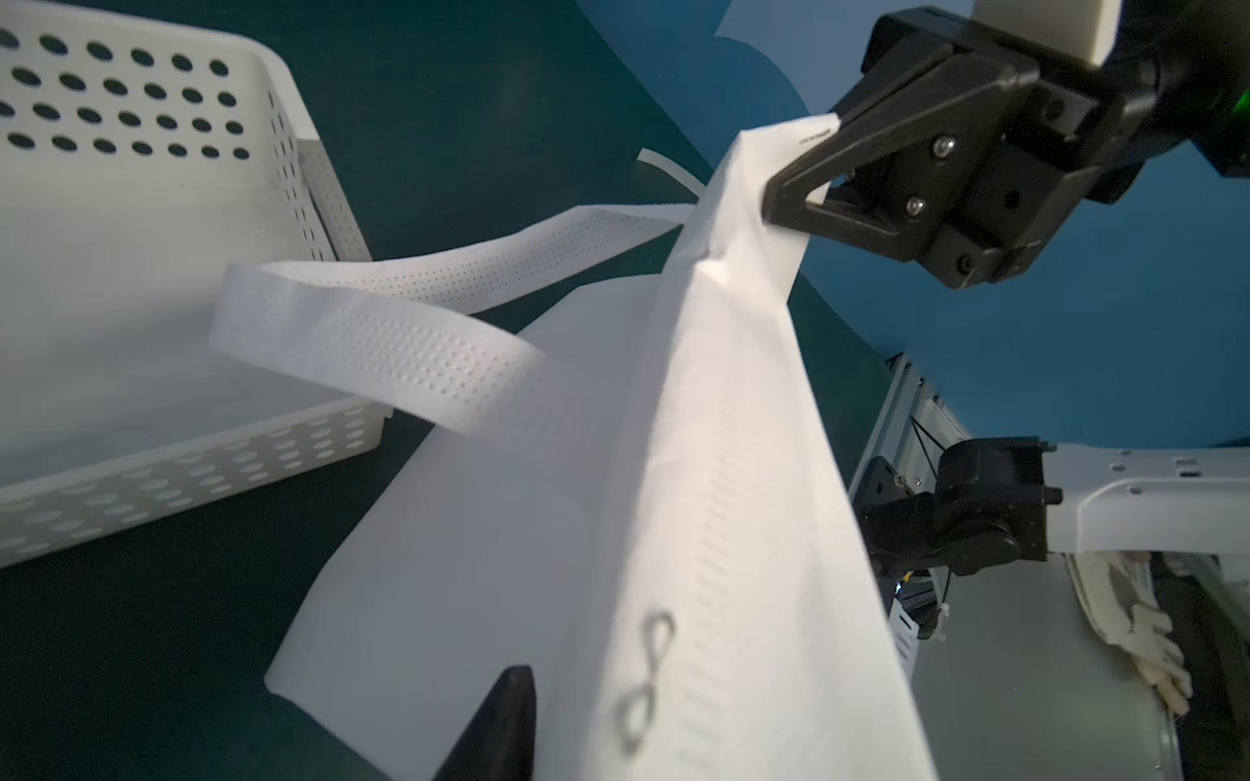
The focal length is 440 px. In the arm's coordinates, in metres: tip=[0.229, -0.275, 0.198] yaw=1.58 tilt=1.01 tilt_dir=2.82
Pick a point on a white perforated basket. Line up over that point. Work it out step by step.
White perforated basket: at (166, 169)
Going straight down, the gripper lands at: (465, 656)
Offset right in the image ≈ -0.206 m
Offset up in the image ≈ 0.238 m
Image right, in the arm's axes = (cos(yaw), sin(yaw)) = (cos(1.58), sin(1.58)) = (-0.009, 1.000)
Image up, in the arm's axes = (-sin(yaw), cos(yaw)) = (-1.000, -0.009)
Move = offset right · image right + offset up · image up = -0.206 · (-0.009, 1.000) + 0.238 · (-1.000, -0.009) = (-0.236, -0.208) m
Goal = tip + move = (0.229, -0.275) + (-0.236, -0.208) = (-0.007, -0.483) m
Distance to move = √((-0.236)² + (-0.208)²) = 0.315 m
Lined up before moving (within 0.02 m)? 0.315 ≥ 0.02, so no
